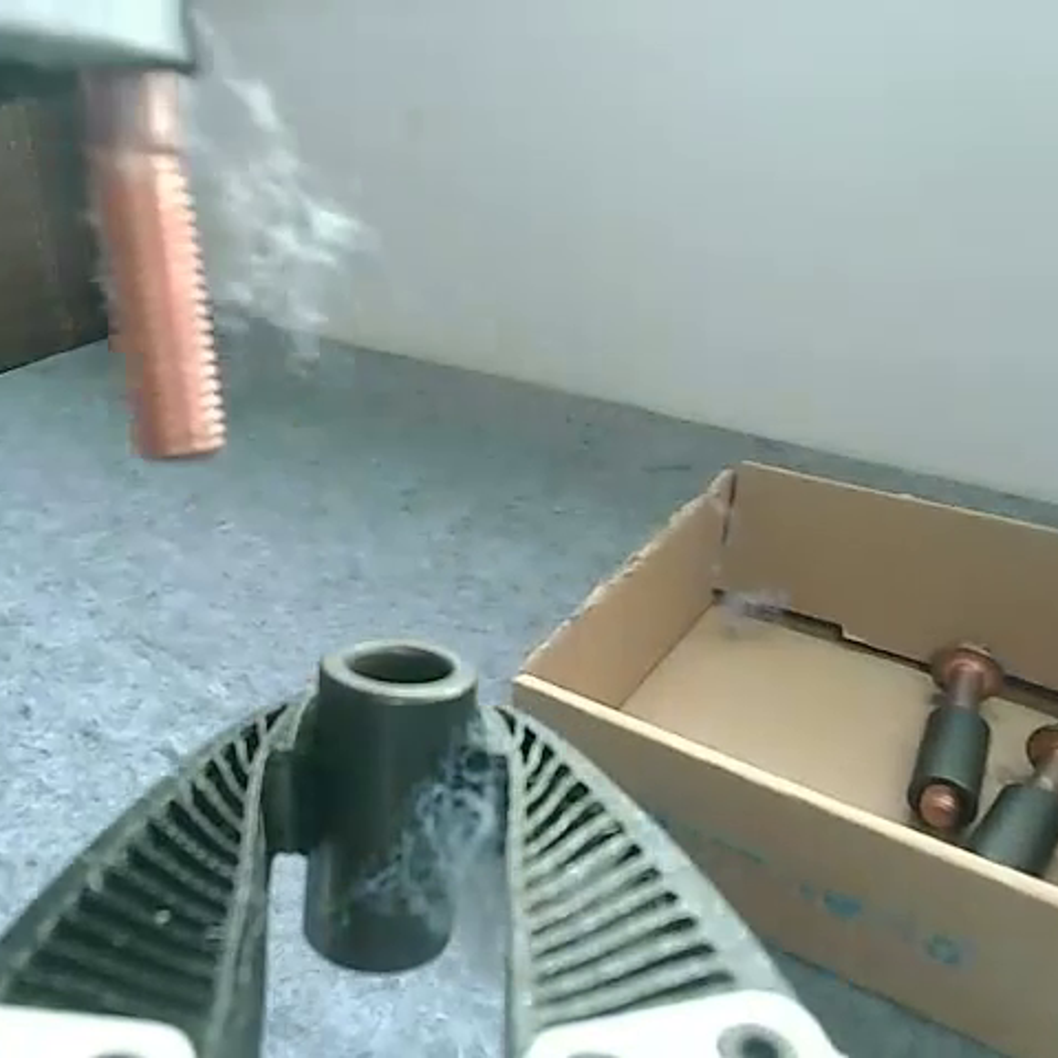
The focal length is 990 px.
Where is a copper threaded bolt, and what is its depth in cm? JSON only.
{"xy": [157, 307], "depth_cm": 10.5}
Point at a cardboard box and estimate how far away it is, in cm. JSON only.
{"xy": [765, 737], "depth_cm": 31.1}
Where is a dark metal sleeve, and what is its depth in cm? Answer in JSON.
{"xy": [1026, 825], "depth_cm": 25.5}
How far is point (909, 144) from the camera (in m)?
0.41
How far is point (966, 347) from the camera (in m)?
0.43
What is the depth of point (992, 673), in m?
0.31
